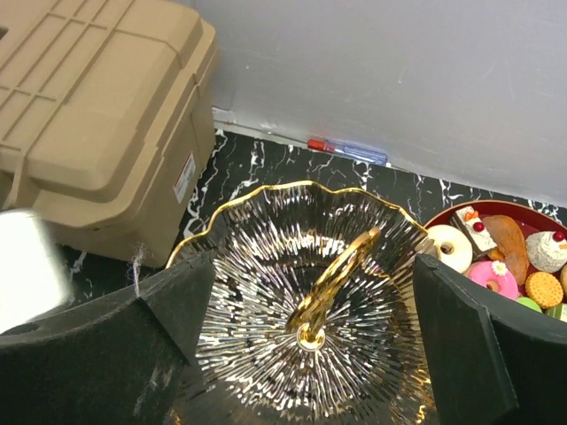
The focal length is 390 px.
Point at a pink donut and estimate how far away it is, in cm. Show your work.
Location: (490, 274)
Endpoints: (472, 265), (516, 285)
Apparent span = sqrt((516 - 472)^2 + (285 - 265)^2) = 48 px
Actual span: about 5.8 cm
Depth = focal length * actual span / apparent span = 390 * 5.8 / 48 = 47.1 cm
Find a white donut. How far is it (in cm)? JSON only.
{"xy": [450, 239], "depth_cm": 48.8}
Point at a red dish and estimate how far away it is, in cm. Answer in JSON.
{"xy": [534, 221], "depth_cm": 53.8}
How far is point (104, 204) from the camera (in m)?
0.29
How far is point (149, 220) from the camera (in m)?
0.37
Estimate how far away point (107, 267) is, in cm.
45.0
